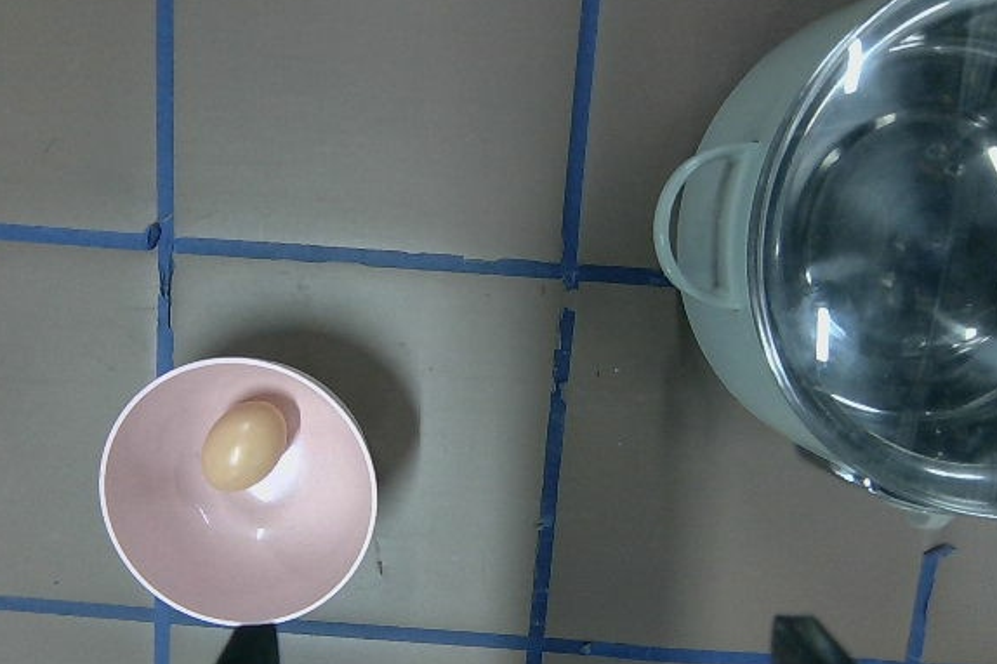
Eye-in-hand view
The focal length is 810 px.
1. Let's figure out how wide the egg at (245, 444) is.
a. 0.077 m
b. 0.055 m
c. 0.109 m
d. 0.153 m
b.
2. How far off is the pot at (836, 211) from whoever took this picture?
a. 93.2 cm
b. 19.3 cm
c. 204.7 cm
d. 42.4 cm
d.
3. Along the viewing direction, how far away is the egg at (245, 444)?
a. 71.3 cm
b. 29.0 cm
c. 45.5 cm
c.
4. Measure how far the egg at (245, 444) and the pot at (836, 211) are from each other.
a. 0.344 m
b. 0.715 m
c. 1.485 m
a.
